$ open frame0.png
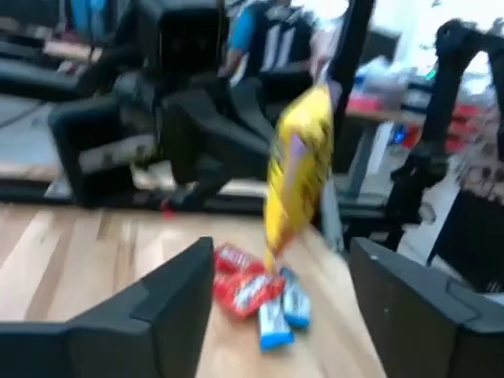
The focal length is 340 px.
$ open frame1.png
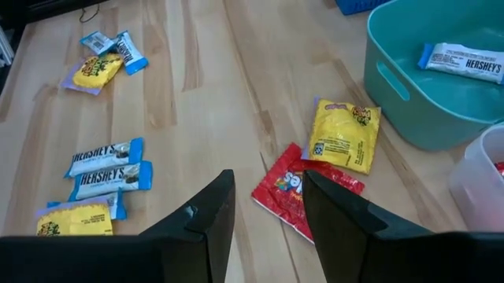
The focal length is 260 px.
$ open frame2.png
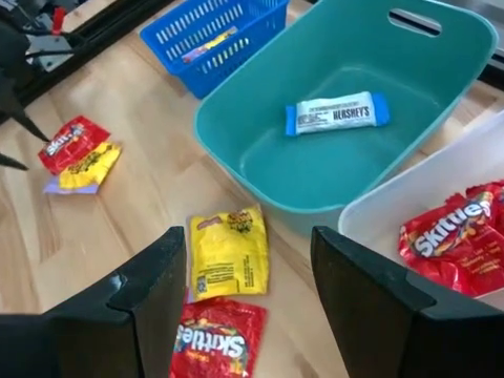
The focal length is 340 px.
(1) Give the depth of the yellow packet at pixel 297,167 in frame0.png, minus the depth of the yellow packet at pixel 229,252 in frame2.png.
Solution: -0.139 m
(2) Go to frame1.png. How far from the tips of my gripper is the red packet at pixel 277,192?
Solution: About 0.146 m
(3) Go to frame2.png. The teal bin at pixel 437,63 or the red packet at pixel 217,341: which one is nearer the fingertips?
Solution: The red packet
